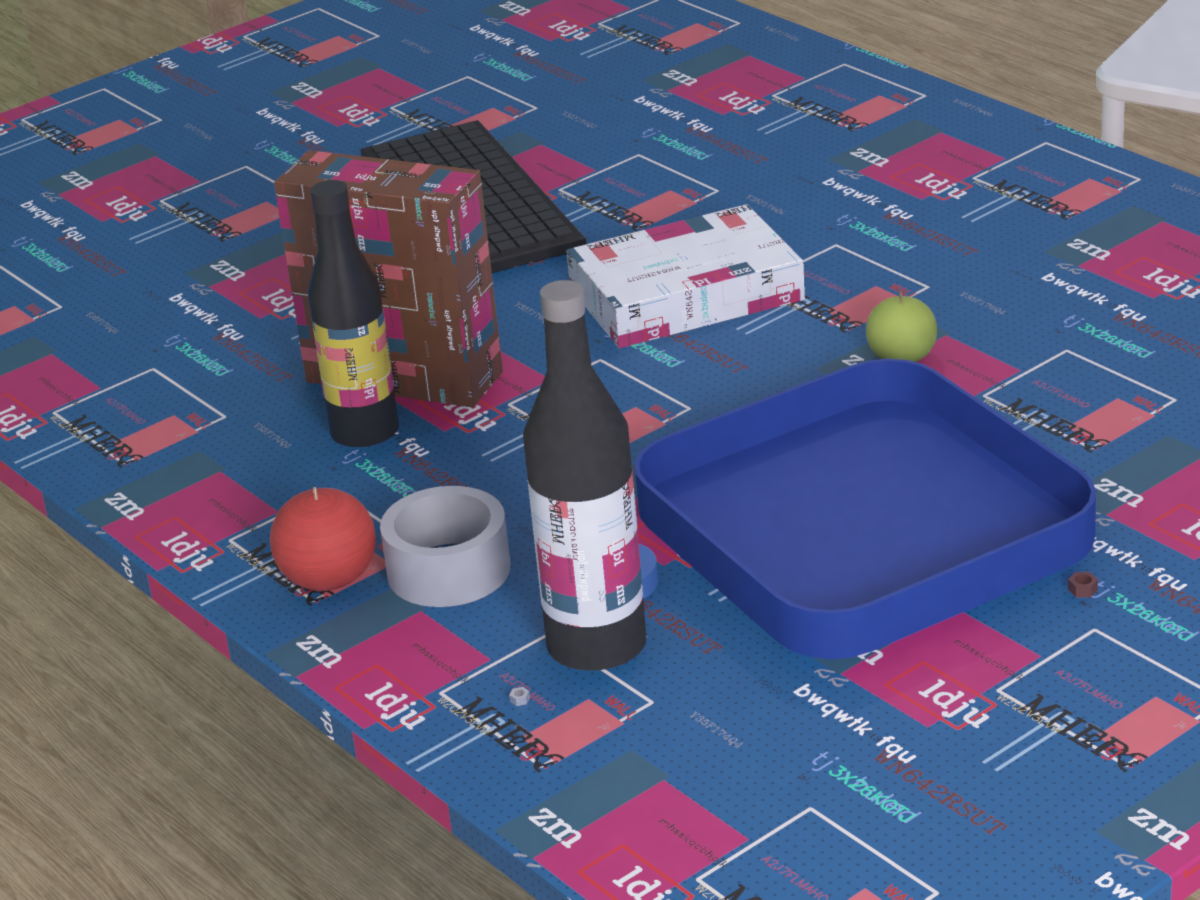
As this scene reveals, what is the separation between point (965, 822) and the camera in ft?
5.942

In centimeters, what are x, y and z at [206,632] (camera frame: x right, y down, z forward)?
(-30.8, 14.3, 209.9)

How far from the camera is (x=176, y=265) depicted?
8.498 feet

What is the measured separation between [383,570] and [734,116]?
0.845 meters

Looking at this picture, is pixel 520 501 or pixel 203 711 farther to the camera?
pixel 203 711

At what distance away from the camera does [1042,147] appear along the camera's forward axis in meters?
2.656

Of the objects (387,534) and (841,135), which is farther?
(841,135)

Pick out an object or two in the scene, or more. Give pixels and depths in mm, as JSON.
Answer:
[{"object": "nut", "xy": [1083, 584], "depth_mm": 2013}]

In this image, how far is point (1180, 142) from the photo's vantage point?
13.813 feet

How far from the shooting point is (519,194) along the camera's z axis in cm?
262.4

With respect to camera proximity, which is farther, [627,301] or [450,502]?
[627,301]

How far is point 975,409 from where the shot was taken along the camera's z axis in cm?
218.9

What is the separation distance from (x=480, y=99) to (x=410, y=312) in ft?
2.043

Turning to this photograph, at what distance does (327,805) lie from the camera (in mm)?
2997

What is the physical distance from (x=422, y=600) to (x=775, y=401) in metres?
0.354

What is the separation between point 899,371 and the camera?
88.69 inches

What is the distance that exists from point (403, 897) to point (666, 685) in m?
0.976

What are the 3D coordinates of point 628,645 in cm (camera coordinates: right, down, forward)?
(2.1, 14.5, 198.8)
